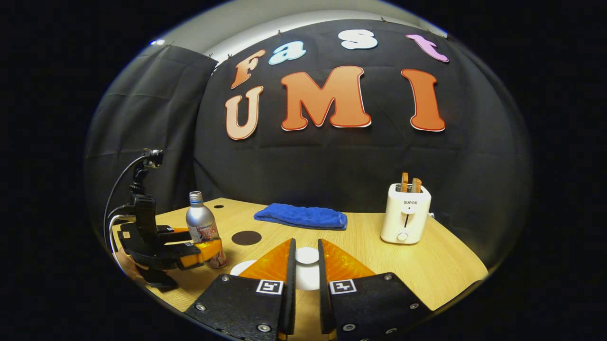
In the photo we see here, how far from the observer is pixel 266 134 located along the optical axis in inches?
26.75

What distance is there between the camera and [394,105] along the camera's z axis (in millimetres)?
425

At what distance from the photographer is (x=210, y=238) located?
0.868 ft

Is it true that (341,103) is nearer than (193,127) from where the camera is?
Yes

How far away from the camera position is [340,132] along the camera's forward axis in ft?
1.811

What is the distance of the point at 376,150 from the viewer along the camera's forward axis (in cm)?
52.4

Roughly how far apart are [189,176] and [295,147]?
2.938 ft

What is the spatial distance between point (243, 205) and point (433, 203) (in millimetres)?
988

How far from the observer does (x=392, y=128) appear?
1.527 ft

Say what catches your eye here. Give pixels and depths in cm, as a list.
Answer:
- bottle (204, 230): 25.5 cm
- toaster (406, 219): 35.2 cm
- white lid (307, 255): 12.0 cm
- dark round coaster (246, 237): 50.0 cm

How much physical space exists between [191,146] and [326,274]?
1.241 m

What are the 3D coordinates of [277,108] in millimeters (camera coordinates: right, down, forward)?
(-108, -392, 617)

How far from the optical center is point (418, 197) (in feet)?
1.067

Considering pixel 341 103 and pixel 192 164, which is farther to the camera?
pixel 192 164

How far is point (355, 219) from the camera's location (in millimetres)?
609

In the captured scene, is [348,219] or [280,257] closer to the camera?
[280,257]

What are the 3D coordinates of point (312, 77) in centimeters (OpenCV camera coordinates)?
(4.3, -50.9, 50.4)

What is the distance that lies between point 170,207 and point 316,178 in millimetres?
1020
